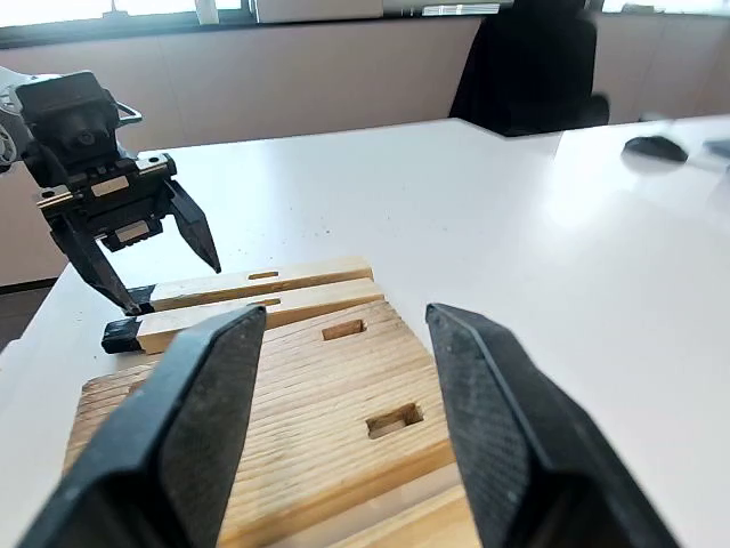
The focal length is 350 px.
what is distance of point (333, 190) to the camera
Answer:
About 52.6 cm
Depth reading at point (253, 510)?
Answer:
About 15.5 cm
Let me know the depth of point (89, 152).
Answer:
About 21.6 cm
